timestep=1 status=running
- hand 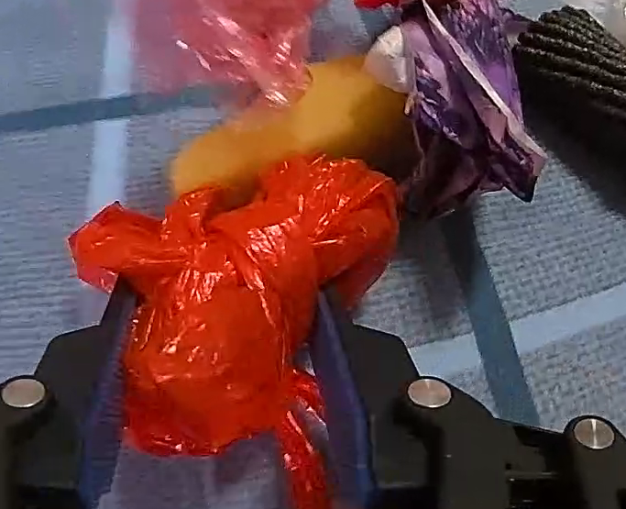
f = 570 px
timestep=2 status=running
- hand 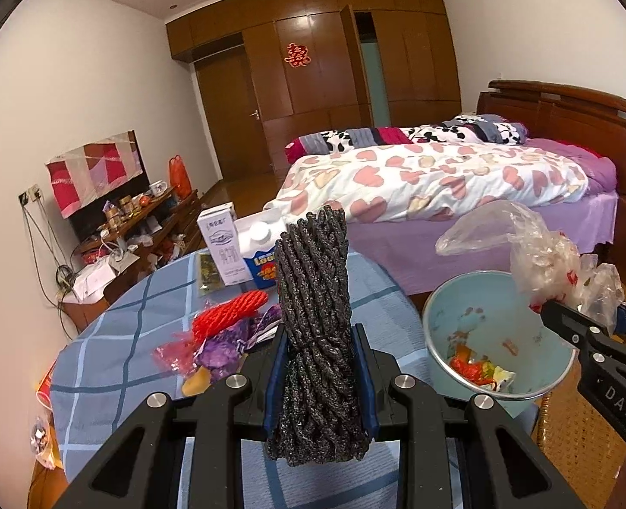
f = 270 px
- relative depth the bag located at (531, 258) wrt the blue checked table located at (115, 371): -172 mm
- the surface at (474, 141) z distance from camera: 1412 mm
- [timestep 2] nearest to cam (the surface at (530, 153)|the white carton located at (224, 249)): The white carton located at (224, 249)
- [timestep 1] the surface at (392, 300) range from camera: 153 mm
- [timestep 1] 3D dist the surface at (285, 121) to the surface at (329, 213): 32 mm
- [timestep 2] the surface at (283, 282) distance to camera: 126 mm
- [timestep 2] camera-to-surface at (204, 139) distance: 3512 mm
